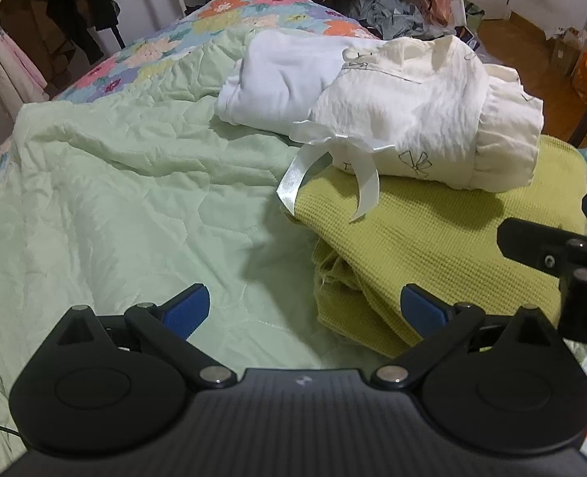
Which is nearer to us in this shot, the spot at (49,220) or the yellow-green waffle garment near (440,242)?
The yellow-green waffle garment near (440,242).
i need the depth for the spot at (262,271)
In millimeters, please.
Maybe 317 mm.
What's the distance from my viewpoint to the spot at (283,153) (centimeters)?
Looks like 36.2 cm.
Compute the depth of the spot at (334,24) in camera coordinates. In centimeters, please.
51.4 cm.
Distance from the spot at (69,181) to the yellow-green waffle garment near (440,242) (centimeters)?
Just about 47.3 cm.
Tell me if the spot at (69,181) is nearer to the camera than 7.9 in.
no
